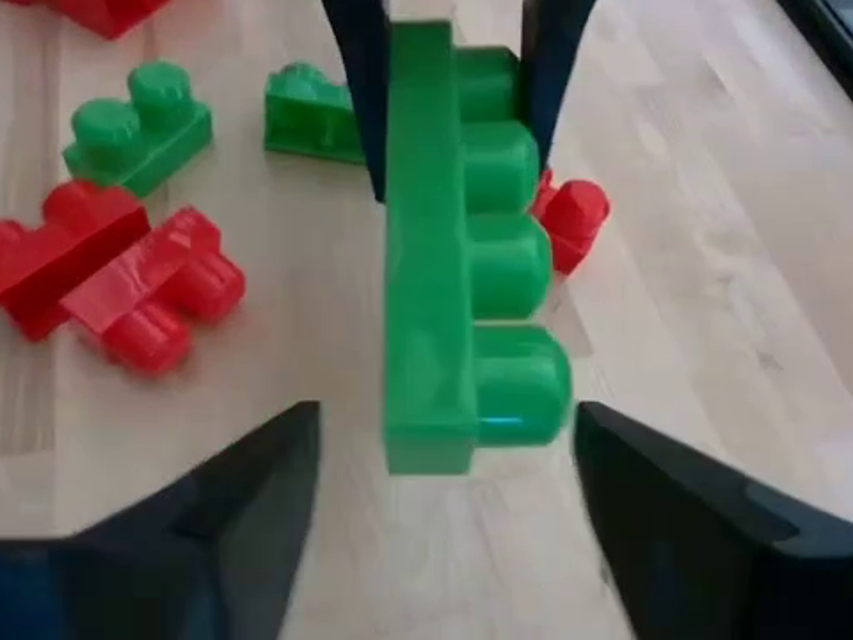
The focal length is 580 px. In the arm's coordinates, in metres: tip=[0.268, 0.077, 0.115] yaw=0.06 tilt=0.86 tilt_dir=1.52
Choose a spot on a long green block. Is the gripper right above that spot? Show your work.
Long green block: at (478, 376)
Spot straight below the gripper: (449, 422)
Error right in the picture ≈ 0.006 m
Error up in the picture ≈ 0.010 m
Picture right, in the arm's axes = (cos(yaw), sin(yaw)) = (cos(0.06), sin(0.06)) = (0.998, 0.060)
Picture up, in the arm's axes = (-sin(yaw), cos(yaw)) = (-0.060, 0.998)
Move = error right × picture right + error up × picture up = 0.006 × (0.998, 0.060) + 0.010 × (-0.060, 0.998) = (0.005, 0.010) m
Target = tip + move = (0.268, 0.077) + (0.005, 0.010) = (0.273, 0.087) m
Length of the move = √(0.005² + 0.010²) = 0.011 m
Lined up (within 0.02 m)? 0.011 < 0.02, so yes
